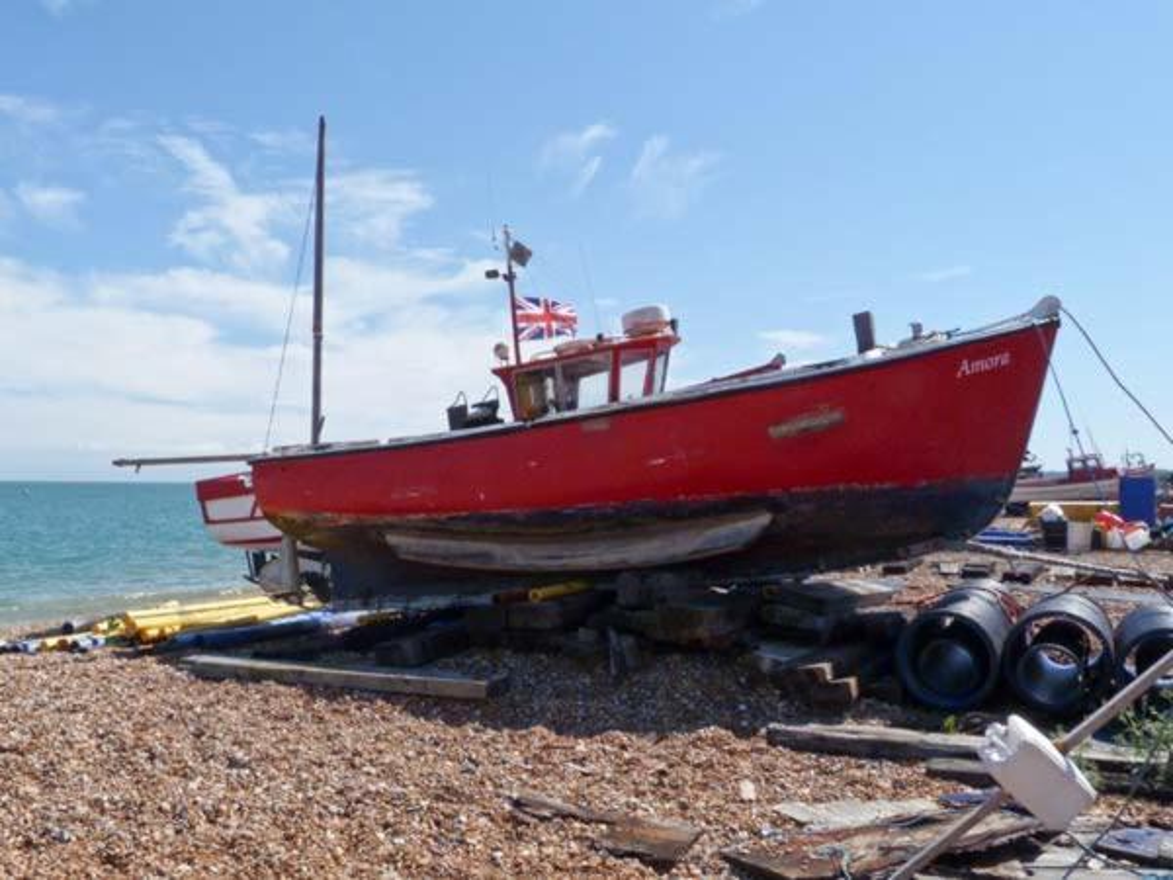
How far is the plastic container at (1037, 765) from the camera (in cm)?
244.3
